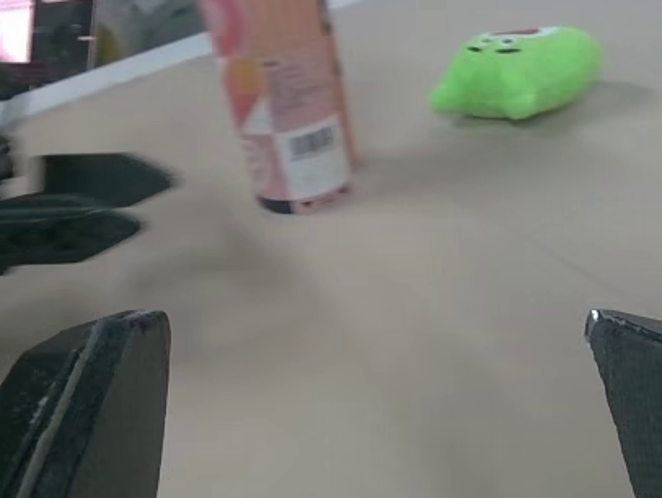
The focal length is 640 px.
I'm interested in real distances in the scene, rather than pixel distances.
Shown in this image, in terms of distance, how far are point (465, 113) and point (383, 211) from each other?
12.4 centimetres

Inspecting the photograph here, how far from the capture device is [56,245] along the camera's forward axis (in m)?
0.267

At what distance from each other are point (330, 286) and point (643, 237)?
14.4cm

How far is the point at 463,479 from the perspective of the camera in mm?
196

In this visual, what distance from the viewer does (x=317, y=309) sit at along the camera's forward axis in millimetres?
289

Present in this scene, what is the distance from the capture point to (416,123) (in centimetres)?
44.5

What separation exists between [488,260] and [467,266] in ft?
0.034

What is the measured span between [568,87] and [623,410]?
1.123ft

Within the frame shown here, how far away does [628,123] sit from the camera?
38.5 centimetres

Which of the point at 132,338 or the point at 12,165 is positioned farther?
the point at 12,165

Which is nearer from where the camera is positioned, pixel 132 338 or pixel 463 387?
pixel 132 338

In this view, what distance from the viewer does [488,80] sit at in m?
0.412

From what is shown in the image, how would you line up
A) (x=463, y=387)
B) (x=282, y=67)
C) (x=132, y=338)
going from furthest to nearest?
(x=282, y=67)
(x=463, y=387)
(x=132, y=338)

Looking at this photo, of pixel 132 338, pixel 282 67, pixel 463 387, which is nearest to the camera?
pixel 132 338

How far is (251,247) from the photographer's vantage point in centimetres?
34.7

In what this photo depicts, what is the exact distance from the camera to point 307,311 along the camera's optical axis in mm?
290

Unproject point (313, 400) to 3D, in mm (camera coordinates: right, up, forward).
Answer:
(-7, -58, 240)

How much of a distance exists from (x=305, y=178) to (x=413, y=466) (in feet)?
0.665

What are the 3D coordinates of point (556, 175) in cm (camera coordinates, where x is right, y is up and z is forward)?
(12.3, 4.0, 35.0)

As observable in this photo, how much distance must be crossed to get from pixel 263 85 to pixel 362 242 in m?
0.100

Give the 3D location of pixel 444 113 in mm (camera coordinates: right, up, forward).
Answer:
(79, 94, 450)

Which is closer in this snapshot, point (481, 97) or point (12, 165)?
point (12, 165)

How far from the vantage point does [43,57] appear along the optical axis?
3.389ft
